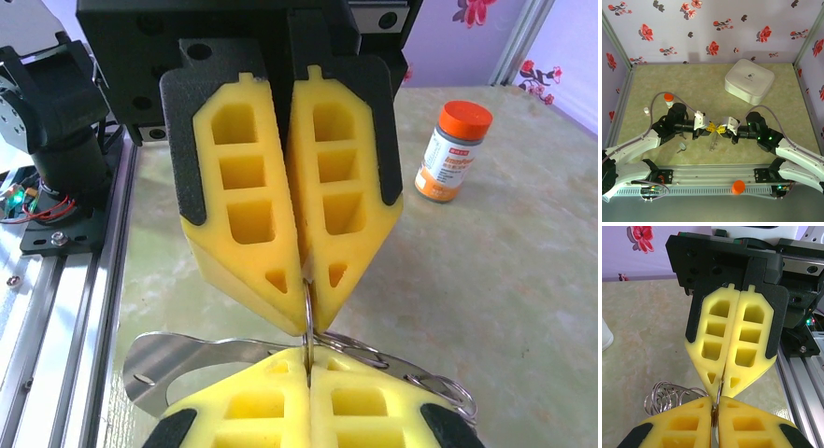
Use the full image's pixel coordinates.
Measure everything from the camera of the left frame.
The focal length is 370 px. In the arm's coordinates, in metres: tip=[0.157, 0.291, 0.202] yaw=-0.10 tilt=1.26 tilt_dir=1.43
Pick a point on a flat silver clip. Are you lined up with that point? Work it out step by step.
Flat silver clip: at (187, 360)
Spot straight below the gripper: (308, 367)
Error right in the image ≈ -0.044 m
Error up in the image ≈ 0.032 m
Image right, in the arm's axes = (cos(yaw), sin(yaw)) = (cos(-0.10), sin(-0.10)) = (0.995, -0.100)
Image up, in the arm's axes = (-sin(yaw), cos(yaw)) = (0.100, 0.995)
Move = error right × image right + error up × image up = -0.044 × (0.995, -0.100) + 0.032 × (0.100, 0.995) = (-0.041, 0.036) m
New position = tip + move = (0.157, 0.291) + (-0.041, 0.036) = (0.116, 0.327) m
Distance to move = √((-0.041)² + 0.036²) = 0.055 m
Lined up (within 0.02 m)? 0.055 ≥ 0.02, so no
